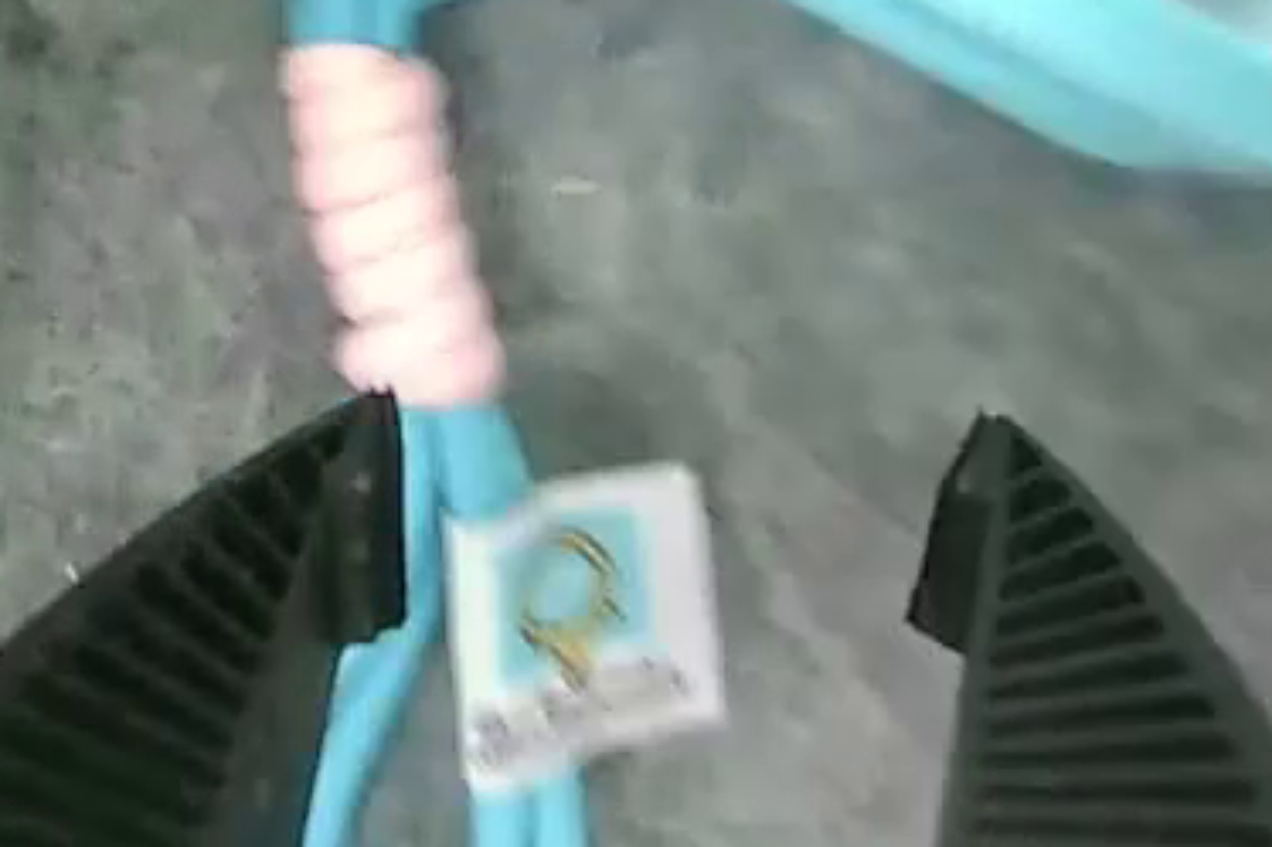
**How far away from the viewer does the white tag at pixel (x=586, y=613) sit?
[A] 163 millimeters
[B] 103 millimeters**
A

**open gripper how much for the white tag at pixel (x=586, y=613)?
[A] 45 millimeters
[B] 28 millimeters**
B

